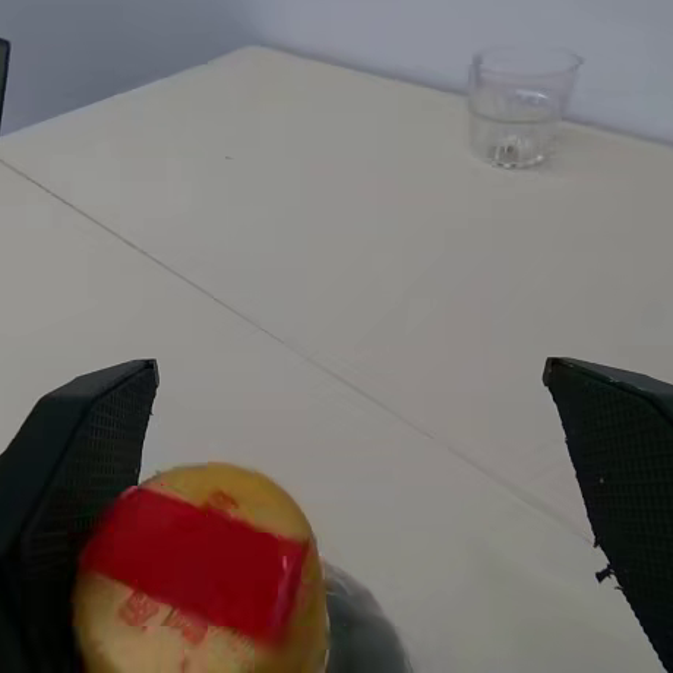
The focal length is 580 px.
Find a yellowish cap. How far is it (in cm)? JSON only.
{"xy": [198, 571], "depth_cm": 6.6}
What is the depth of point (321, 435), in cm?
28.9
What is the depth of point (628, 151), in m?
0.493
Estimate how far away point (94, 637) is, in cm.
6.3
